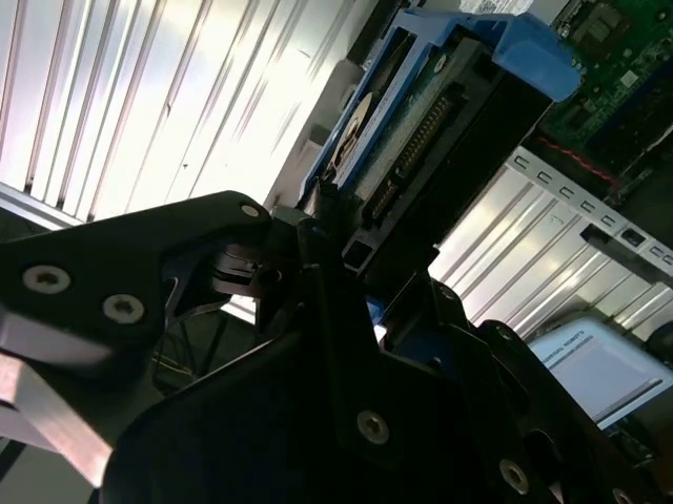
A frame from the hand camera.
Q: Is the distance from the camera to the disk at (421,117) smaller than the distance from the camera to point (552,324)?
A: yes
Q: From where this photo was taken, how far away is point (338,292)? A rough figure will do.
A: 9 centimetres, roughly.
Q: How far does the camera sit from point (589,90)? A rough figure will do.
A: 41 centimetres, roughly.
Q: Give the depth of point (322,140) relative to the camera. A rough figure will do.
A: Approximately 44 centimetres.
